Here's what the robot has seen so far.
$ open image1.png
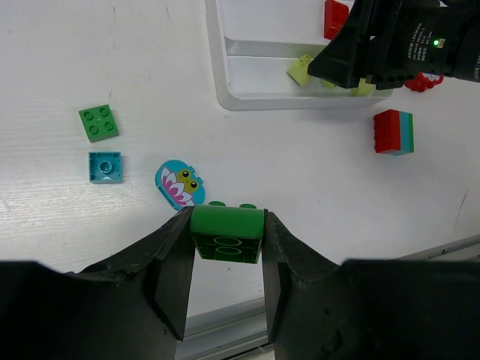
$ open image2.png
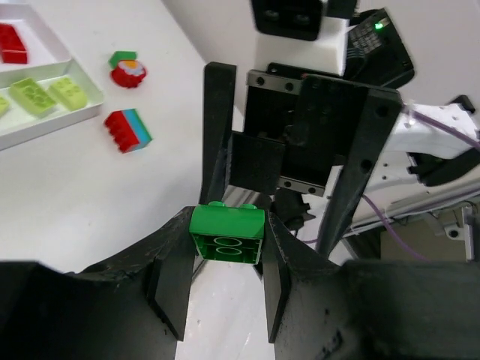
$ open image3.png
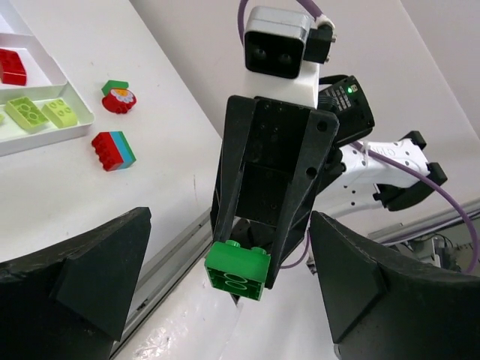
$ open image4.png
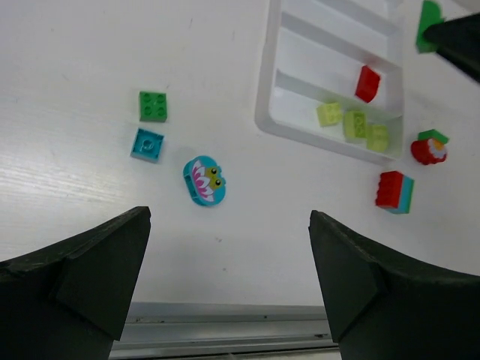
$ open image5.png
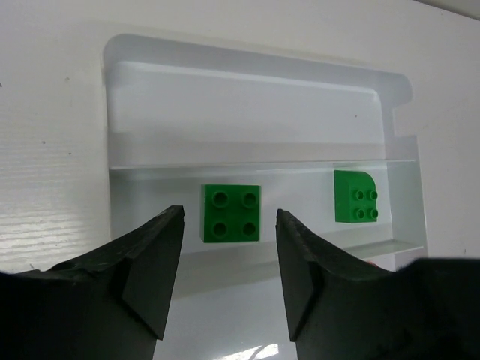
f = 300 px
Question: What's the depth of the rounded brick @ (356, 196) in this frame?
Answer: 25.1 cm.

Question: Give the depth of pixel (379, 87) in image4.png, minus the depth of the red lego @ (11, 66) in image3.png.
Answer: 9.5 cm.

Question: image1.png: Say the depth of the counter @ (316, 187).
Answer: 42.4 cm.

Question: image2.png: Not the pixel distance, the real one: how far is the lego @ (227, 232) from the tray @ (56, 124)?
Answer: 39.3 cm.

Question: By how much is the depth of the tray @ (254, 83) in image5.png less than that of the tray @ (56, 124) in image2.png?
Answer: 16.4 cm.

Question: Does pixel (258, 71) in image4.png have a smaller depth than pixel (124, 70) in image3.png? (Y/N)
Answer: Y.

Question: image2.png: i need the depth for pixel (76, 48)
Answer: 51.4 cm.

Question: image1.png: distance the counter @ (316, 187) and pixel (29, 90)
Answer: 36.8 cm.

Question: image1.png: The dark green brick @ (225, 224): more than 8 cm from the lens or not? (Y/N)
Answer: Y.

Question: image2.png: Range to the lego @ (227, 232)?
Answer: 12.5 cm.

